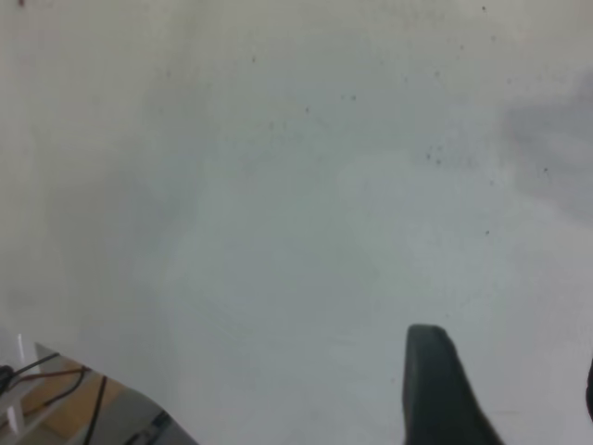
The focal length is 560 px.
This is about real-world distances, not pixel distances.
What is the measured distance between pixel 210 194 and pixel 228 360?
0.10 meters

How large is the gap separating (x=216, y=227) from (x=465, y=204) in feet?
0.41

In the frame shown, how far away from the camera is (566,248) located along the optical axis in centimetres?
21.4

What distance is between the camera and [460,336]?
0.821 feet

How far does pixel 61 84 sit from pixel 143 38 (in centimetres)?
6.2

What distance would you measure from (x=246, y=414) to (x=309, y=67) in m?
0.21

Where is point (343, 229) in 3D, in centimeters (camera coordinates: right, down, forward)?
(2.3, 0.1, 25.4)

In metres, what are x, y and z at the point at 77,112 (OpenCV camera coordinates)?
(-0.111, -0.060, 0.296)

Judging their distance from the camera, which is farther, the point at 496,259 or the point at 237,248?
the point at 237,248

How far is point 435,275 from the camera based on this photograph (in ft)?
0.80

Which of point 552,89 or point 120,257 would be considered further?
point 120,257

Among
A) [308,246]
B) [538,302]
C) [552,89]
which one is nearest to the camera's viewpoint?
[552,89]

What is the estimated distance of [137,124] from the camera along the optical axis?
0.922 ft

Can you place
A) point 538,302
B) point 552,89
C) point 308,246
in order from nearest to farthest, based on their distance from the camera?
1. point 552,89
2. point 538,302
3. point 308,246

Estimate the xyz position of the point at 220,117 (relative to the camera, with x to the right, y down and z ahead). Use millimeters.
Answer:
(-32, -50, 258)

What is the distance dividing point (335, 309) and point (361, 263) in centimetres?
3.1

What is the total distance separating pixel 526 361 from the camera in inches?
9.49

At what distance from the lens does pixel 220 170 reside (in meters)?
0.27

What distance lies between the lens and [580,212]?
20.6 cm

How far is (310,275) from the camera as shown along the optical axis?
273 mm

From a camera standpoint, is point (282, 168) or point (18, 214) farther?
point (18, 214)

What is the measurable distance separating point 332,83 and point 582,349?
0.479ft

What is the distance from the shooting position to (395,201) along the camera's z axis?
0.24 meters
